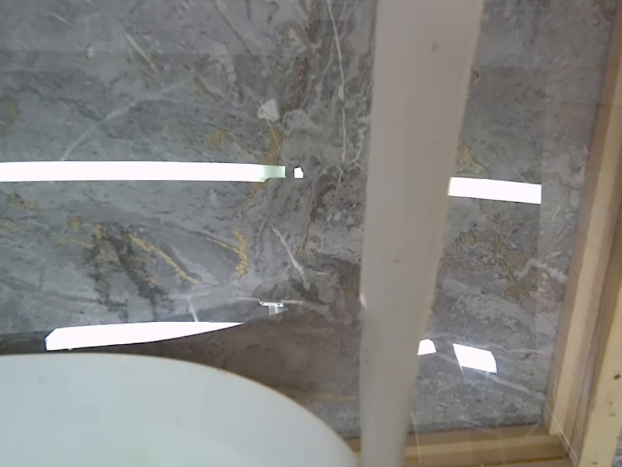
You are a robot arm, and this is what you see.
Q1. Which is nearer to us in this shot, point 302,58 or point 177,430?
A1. point 302,58

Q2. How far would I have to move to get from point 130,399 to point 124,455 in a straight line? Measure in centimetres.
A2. around 1.8 cm

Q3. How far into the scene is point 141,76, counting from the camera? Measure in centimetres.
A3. around 12.7 cm

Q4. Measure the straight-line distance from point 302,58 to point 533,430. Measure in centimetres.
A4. around 15.6 cm

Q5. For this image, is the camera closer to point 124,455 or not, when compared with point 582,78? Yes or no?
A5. no

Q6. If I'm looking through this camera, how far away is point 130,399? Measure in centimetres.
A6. around 14.6 cm

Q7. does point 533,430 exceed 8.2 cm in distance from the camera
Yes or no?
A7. yes

